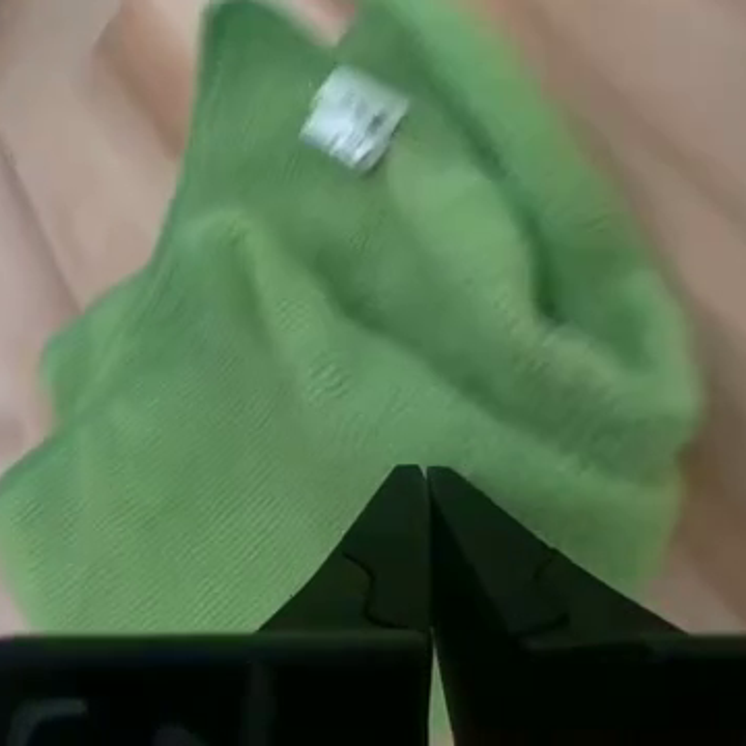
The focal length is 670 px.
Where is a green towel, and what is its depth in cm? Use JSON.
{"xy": [400, 313], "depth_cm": 15.7}
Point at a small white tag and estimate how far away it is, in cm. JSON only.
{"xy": [359, 106], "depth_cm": 16.8}
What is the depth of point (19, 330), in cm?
26.6
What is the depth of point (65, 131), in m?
0.264
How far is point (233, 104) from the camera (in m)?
0.190
